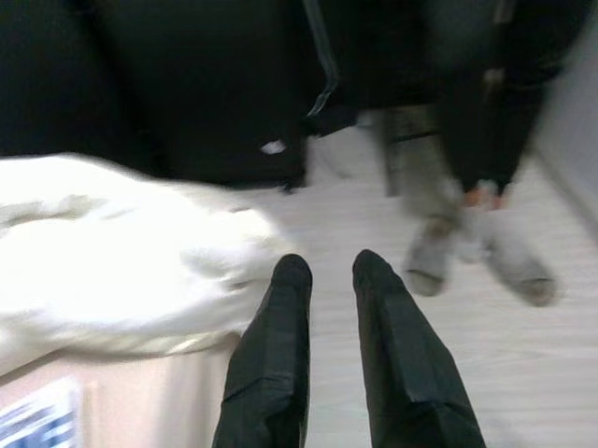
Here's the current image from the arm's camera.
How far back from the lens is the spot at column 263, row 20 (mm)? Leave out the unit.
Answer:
897
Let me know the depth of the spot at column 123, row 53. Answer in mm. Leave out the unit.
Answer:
957
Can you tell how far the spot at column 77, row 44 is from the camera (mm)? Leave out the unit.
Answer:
908
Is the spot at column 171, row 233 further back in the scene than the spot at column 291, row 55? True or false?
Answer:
false
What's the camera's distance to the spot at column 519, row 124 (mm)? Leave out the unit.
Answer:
877
